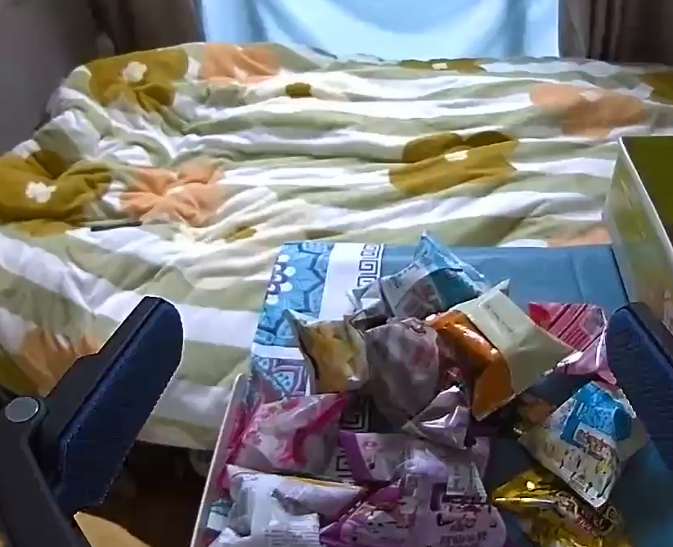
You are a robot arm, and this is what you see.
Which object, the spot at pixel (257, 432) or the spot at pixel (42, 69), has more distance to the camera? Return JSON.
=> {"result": "spot at pixel (42, 69)"}
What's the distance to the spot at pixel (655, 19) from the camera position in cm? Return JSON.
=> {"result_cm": 128.0}
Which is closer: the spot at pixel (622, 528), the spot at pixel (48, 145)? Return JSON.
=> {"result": "spot at pixel (622, 528)"}
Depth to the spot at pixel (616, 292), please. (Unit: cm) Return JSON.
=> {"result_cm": 51.2}
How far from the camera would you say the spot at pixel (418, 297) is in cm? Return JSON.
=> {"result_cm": 48.4}
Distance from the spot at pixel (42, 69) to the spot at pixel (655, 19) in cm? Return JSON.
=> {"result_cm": 197.4}
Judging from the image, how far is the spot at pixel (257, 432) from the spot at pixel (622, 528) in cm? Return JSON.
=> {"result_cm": 30.0}
